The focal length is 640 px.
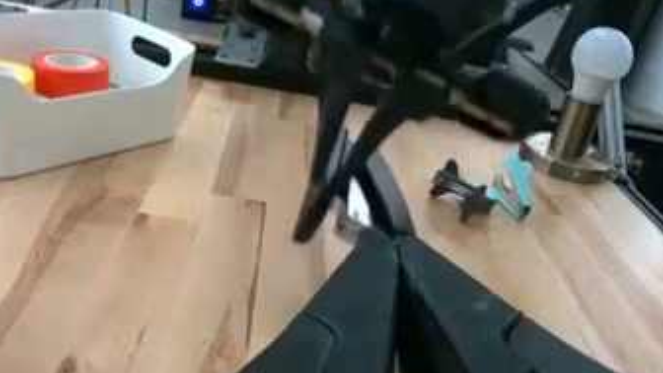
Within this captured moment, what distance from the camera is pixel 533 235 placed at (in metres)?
0.54

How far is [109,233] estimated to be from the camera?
16.58 inches

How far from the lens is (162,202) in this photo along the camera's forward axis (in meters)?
0.47

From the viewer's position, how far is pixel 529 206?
565mm

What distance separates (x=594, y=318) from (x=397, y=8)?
0.27 meters

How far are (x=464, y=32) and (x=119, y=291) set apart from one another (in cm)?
24.2

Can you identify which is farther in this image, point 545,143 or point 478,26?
point 545,143

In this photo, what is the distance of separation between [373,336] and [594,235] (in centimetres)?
54.4

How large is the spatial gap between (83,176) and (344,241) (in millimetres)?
201

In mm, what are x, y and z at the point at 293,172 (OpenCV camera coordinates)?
(-33, -13, 557)

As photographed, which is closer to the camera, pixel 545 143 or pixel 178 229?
pixel 178 229

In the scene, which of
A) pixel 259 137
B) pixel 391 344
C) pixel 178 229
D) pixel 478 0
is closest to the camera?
pixel 391 344

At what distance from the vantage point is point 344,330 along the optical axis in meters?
0.07

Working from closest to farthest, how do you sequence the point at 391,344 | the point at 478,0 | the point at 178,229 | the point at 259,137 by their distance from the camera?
the point at 391,344 < the point at 478,0 < the point at 178,229 < the point at 259,137

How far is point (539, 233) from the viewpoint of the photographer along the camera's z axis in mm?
547

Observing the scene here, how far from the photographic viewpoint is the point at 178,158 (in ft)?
1.75

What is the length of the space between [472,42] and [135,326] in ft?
0.78

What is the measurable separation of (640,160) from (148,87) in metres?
0.72

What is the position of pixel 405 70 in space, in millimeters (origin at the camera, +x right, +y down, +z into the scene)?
(40, -62, 337)

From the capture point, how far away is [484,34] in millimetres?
336

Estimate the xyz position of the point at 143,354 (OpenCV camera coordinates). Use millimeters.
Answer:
(-97, 86, 335)

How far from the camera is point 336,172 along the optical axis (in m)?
0.36

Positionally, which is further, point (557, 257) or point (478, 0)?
point (557, 257)
